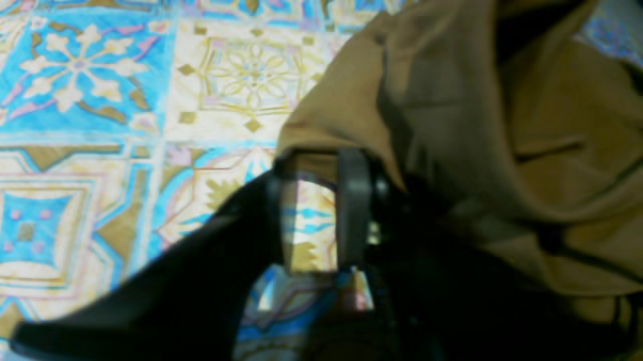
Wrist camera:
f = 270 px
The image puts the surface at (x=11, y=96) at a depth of 12.7 cm.
